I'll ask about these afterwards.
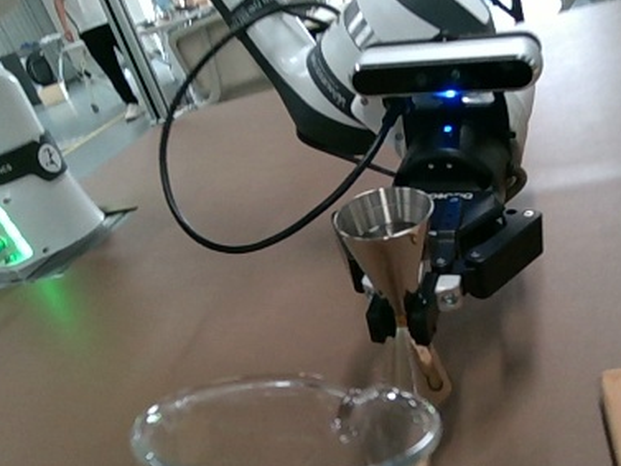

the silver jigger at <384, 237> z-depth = 32.1 cm
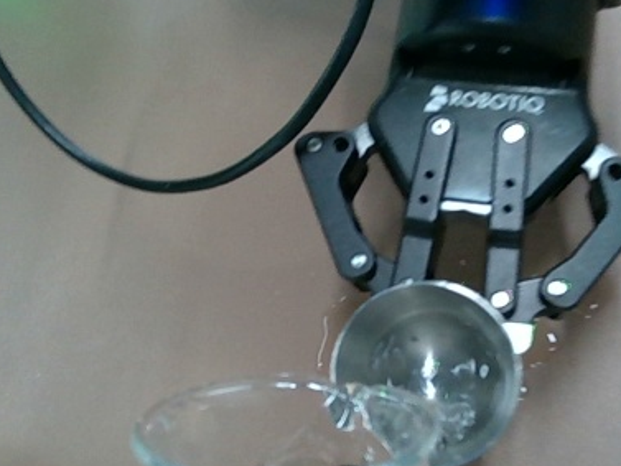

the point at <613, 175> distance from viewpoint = 20.4 cm
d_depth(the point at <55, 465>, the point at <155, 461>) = 25.2 cm
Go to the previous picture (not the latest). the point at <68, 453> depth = 47.5 cm
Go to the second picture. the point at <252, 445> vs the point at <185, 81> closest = the point at <252, 445>
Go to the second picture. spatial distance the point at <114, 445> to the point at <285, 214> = 15.7 cm
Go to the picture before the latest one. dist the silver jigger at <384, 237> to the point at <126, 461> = 25.8 cm
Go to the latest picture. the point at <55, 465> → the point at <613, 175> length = 32.4 cm
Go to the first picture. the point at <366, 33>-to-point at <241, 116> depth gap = 85.3 cm
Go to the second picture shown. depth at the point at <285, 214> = 36.1 cm
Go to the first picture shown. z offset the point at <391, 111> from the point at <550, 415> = 5.5 cm
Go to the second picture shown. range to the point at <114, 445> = 34.8 cm
